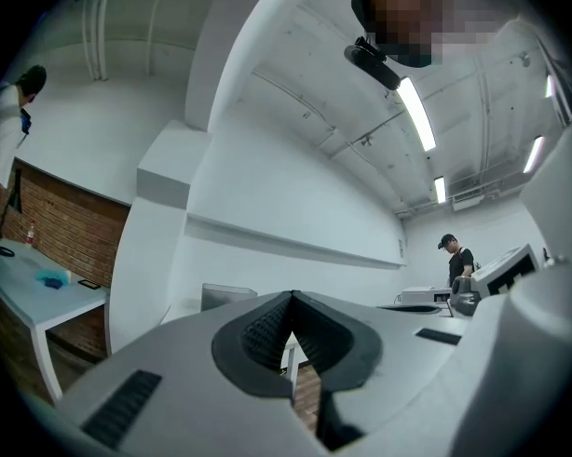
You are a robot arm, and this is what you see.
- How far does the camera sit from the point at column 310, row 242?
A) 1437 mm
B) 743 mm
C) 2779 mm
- A
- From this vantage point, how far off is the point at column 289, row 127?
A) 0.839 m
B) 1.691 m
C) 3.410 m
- B
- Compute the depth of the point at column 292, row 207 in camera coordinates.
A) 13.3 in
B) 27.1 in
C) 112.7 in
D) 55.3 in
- D
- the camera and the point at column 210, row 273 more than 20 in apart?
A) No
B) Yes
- B
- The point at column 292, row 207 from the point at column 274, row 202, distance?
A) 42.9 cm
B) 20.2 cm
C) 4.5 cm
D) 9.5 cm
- B
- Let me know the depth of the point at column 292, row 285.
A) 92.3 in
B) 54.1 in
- B
